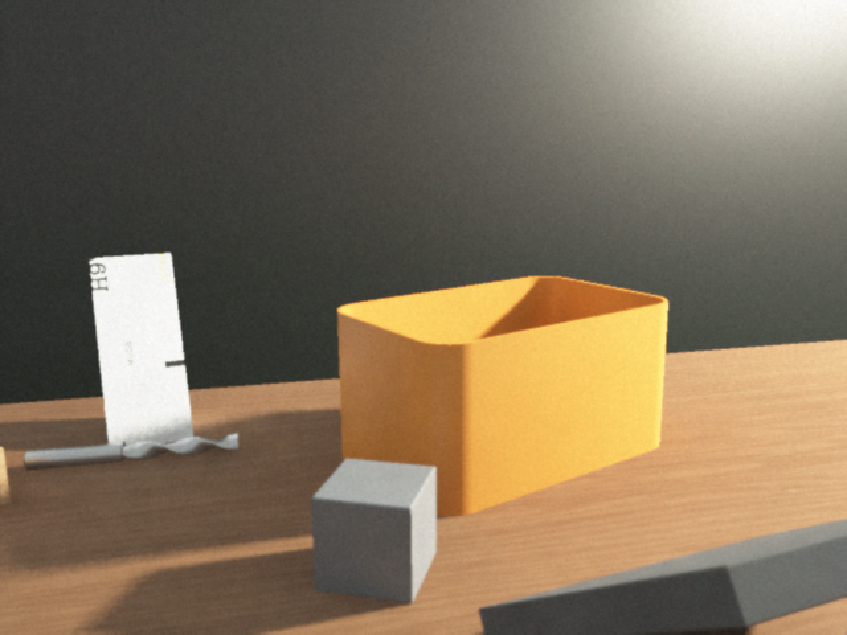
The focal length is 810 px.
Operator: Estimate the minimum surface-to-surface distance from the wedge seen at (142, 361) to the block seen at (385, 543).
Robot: ~16 centimeters
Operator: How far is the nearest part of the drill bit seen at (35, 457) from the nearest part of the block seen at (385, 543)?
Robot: ~13 centimeters
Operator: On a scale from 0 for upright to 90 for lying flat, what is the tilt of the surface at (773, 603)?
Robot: ~34 degrees
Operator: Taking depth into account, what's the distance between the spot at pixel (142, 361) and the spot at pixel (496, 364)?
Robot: ~23 centimeters
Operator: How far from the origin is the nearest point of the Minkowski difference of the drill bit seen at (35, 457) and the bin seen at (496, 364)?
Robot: ~6 centimeters
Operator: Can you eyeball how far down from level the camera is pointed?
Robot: ~13 degrees
